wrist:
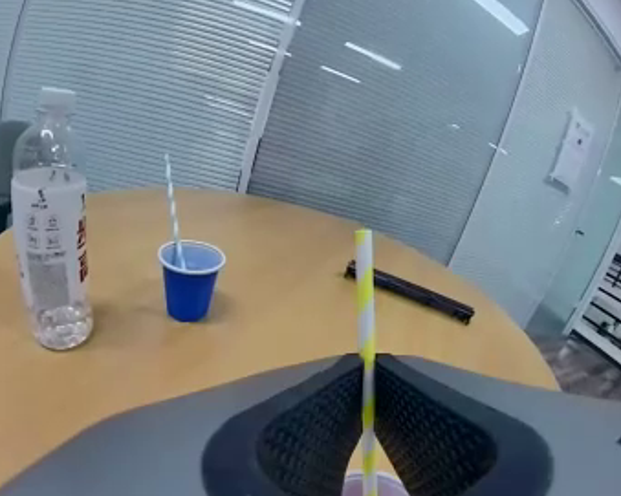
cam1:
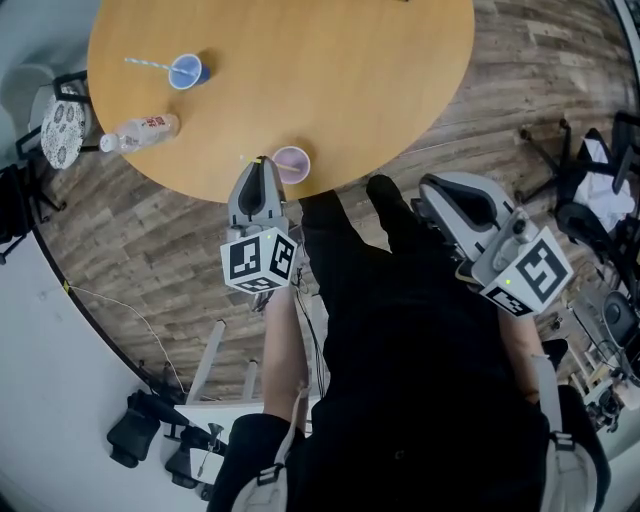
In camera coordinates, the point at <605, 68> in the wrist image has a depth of 960 millimeters.
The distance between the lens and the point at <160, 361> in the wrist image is 264 millimeters.
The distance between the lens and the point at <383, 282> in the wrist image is 518 millimeters.
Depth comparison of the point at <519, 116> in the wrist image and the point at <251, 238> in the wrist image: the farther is the point at <519, 116> in the wrist image.
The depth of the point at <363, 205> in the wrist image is 1155 millimeters.
